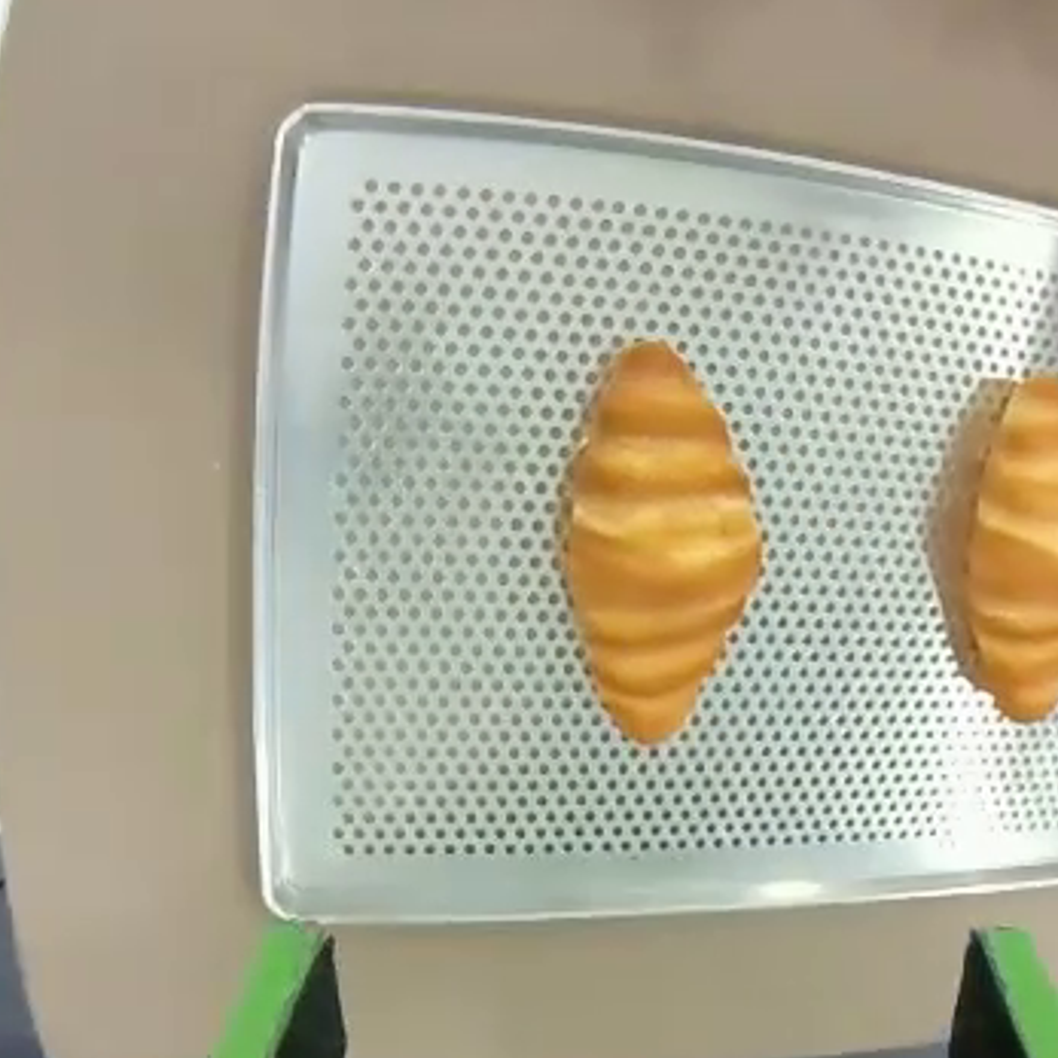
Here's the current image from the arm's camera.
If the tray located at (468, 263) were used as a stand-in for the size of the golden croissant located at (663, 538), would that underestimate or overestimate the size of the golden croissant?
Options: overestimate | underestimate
overestimate
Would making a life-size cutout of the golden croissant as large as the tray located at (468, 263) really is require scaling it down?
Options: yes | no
no
